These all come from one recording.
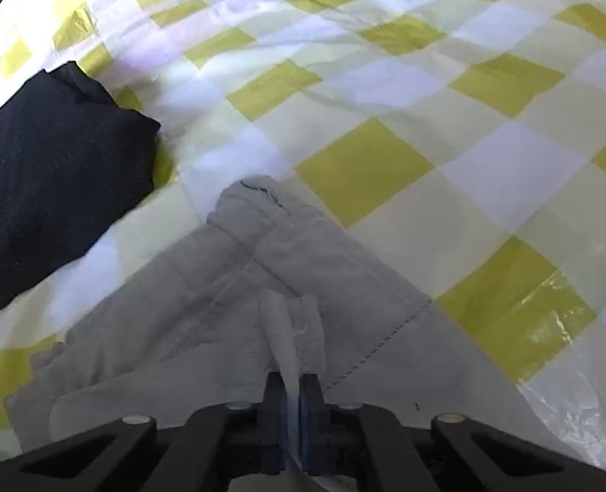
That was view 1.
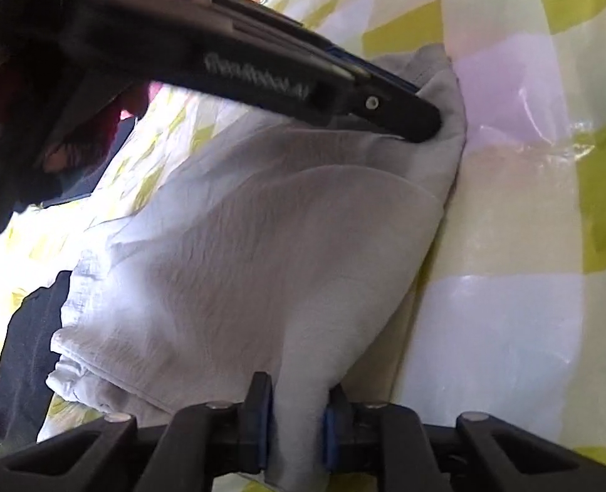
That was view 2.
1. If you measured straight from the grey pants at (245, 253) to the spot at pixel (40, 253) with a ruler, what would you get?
Around 743 mm.
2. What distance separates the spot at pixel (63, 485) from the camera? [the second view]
That's 58 mm.
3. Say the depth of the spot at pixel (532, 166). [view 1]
The camera is 208 mm from the spot at pixel (532, 166).
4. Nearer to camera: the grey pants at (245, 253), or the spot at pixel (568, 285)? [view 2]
I'd say the spot at pixel (568, 285).
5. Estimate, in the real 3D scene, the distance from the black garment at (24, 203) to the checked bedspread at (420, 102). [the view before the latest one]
About 271 mm apart.
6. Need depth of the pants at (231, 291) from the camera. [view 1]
About 185 mm.
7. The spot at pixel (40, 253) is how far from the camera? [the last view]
It's 767 mm away.
